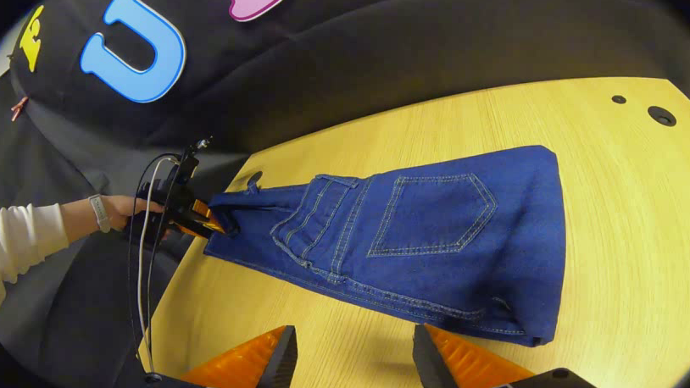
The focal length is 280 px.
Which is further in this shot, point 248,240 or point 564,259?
point 248,240

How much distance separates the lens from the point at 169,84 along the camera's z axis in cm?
46.4

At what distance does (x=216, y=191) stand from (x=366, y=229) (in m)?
0.705

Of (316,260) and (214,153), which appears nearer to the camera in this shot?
(316,260)

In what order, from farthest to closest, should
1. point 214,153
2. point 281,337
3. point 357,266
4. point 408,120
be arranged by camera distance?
point 214,153 → point 408,120 → point 357,266 → point 281,337

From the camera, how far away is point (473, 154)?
0.321m

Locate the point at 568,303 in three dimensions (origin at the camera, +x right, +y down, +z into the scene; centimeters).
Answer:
(17.9, 9.4, 14.4)

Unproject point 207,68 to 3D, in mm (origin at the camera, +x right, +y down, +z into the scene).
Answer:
(-265, -283, 428)

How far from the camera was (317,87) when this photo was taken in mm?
462

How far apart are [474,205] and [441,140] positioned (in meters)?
0.175

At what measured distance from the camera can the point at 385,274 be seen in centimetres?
24.3

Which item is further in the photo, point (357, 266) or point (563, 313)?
point (357, 266)

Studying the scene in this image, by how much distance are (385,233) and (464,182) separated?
100 mm

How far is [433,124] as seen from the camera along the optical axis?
0.407 metres

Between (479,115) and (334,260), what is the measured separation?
1.041ft

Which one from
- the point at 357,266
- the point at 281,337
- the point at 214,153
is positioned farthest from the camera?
the point at 214,153

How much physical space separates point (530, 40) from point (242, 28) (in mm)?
448

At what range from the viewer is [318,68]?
0.417m

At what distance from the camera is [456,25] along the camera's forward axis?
0.967 feet

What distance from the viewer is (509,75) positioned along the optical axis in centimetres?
34.5

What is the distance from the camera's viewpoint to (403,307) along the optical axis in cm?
21.7

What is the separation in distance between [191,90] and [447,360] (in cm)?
64.0

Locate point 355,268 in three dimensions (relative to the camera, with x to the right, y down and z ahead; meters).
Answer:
(0.011, 0.086, 0.269)
